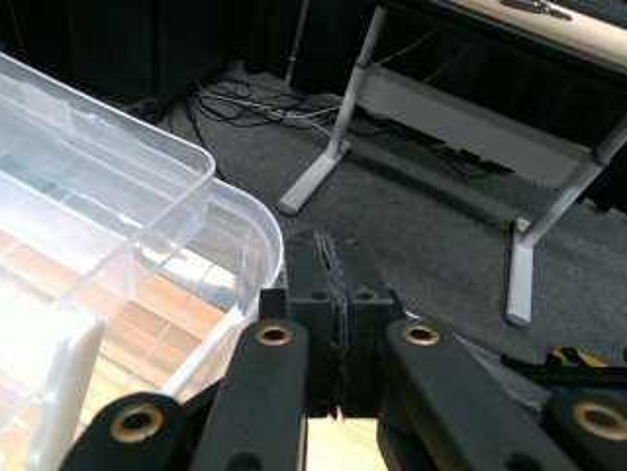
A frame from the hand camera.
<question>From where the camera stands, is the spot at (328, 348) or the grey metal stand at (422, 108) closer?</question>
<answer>the spot at (328, 348)</answer>
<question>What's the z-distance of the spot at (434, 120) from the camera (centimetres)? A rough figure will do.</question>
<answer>142 centimetres</answer>
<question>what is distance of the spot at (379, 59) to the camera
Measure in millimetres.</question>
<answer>1490 millimetres</answer>
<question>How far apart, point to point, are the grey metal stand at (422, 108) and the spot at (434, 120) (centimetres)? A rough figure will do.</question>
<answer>6 centimetres</answer>
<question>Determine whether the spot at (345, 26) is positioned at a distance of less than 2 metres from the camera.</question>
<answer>yep</answer>
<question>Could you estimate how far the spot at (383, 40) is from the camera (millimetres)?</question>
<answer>1454 millimetres</answer>
